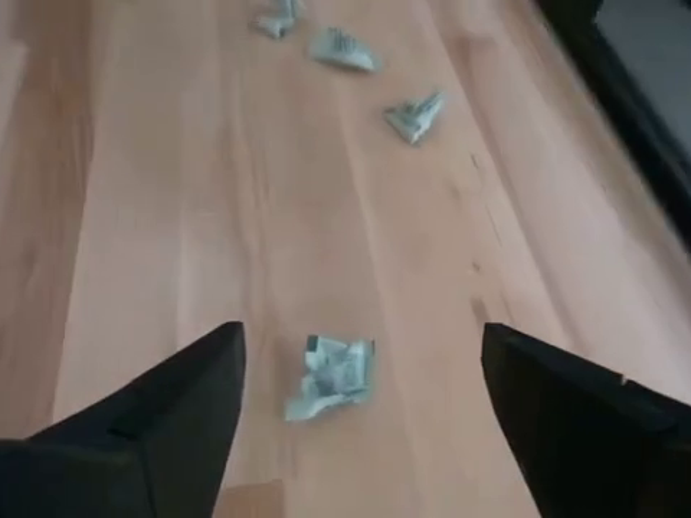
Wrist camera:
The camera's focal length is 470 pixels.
The surface at (262, 117) lies at roughly 265 mm from the camera.
The z-distance from the camera to the surface at (350, 186) is 249 mm.
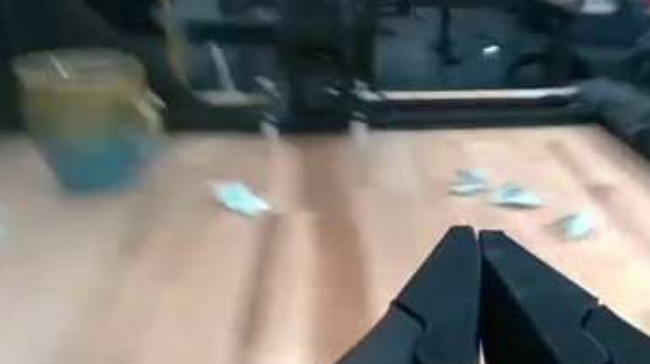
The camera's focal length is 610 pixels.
The surface at (133, 322) lies at roughly 414 mm from the camera.
The z-distance from the camera to the surface at (557, 36) is 2440 mm.
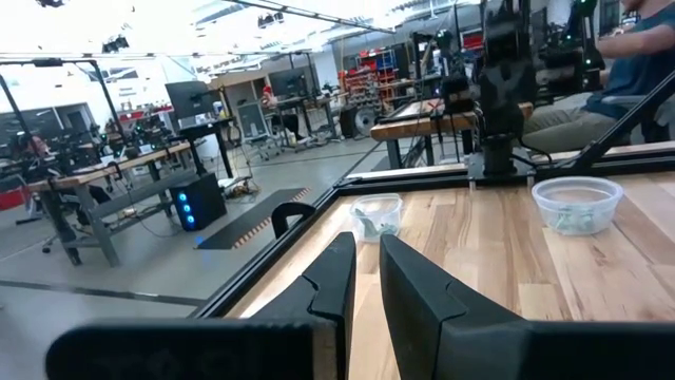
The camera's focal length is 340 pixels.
The surface at (109, 50) lies at roughly 4762 mm from the camera.
The z-distance from the camera to the surface at (166, 309) is 2211 mm.
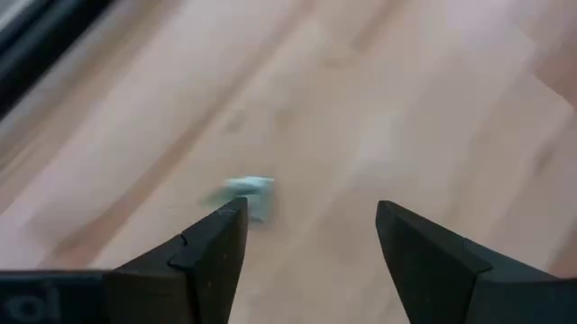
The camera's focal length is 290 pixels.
The surface at (224, 293) lies at roughly 85 mm from the camera.
The z-distance from the camera to the surface at (150, 156) is 180 mm.
